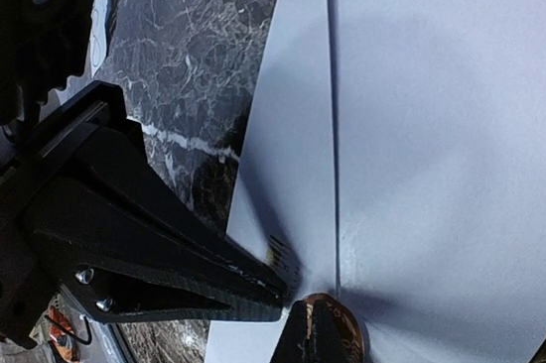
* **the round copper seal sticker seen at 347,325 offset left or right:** 11 millimeters right
